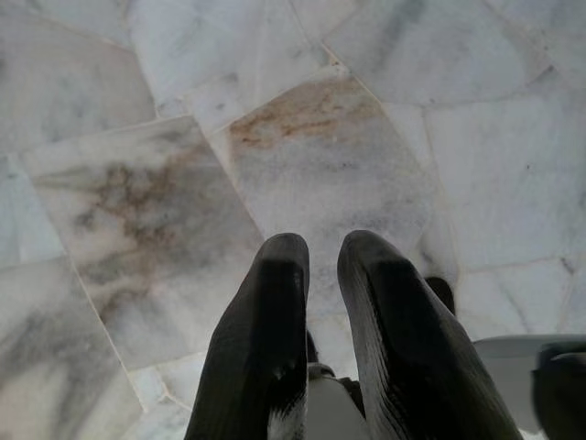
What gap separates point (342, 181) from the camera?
0.697 meters

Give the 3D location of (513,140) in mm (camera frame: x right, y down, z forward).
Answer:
(418, -157, 719)

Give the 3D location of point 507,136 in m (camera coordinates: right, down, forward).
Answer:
(0.408, -0.166, 0.720)

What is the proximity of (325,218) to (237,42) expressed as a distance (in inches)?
15.54

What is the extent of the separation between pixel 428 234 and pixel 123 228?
1.847 feet

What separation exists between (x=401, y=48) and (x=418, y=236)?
0.378 m

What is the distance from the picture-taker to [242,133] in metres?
0.710

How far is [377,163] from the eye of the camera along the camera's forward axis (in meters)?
0.703

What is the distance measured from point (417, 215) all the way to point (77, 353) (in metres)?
0.659

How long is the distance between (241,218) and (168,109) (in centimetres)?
25.9

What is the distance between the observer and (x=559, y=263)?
690 millimetres

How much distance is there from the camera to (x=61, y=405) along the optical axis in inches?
25.30

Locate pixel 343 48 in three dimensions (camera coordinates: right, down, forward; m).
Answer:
(0.091, -0.346, 0.739)

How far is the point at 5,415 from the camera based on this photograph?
2.098 feet

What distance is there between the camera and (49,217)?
686 mm

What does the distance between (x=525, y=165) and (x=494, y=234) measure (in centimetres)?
15.1

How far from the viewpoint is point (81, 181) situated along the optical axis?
27.43 inches

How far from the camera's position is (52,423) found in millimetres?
639
